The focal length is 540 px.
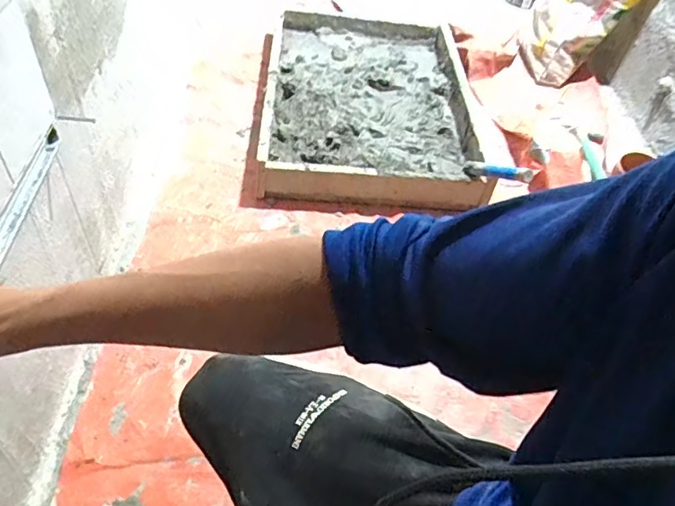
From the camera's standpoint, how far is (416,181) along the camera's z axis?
3.917 feet

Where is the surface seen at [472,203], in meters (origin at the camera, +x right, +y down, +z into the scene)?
(0.303, -0.112, 1.228)

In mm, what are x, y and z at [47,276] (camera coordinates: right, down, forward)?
(-406, 32, 744)

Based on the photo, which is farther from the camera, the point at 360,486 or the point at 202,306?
the point at 360,486

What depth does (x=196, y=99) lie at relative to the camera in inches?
56.72

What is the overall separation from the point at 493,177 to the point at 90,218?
31.41 inches

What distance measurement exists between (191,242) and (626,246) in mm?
966

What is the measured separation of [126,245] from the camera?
107.2 cm

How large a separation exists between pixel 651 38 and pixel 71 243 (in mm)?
1612

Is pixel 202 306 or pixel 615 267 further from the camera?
pixel 202 306

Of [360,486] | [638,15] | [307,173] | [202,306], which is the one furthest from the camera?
[638,15]

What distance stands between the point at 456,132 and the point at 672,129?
22.60 inches

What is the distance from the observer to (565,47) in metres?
1.669

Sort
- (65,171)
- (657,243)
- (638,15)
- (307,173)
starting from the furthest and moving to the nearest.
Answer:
(638,15) → (307,173) → (65,171) → (657,243)

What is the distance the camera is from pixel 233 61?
5.338 ft

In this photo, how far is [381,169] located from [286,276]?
2.918 ft

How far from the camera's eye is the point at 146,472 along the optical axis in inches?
30.80

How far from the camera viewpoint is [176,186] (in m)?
1.192

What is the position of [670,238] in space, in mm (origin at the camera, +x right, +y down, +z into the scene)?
(132, -6, 219)

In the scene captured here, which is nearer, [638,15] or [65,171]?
[65,171]

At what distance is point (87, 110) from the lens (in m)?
0.881

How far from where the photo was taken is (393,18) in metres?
2.317

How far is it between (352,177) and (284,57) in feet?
1.933
